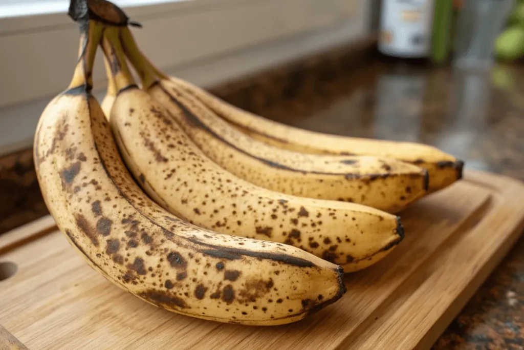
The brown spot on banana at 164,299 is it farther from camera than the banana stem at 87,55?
No
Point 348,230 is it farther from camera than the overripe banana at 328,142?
No
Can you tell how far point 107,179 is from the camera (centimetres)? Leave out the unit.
32.4
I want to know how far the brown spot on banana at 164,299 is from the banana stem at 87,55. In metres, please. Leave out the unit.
0.123
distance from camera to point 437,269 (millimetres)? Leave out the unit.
359
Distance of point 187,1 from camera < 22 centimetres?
No
